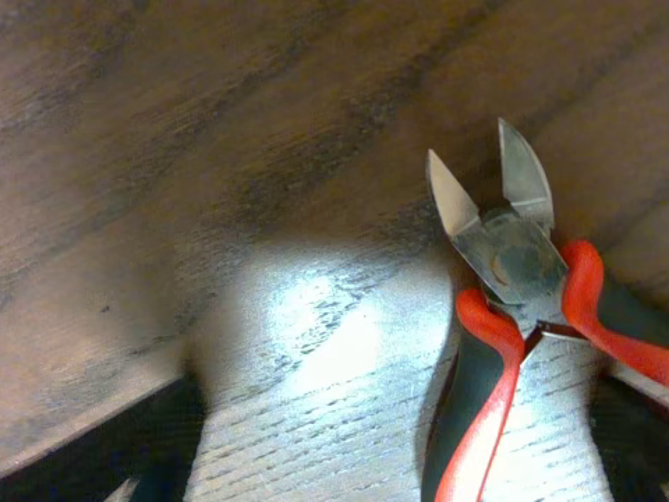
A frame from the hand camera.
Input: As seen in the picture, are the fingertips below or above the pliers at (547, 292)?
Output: below
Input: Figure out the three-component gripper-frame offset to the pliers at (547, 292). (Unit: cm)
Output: 2.5 centimetres right / 3.5 centimetres up / 0.9 centimetres back
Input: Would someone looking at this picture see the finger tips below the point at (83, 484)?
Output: no
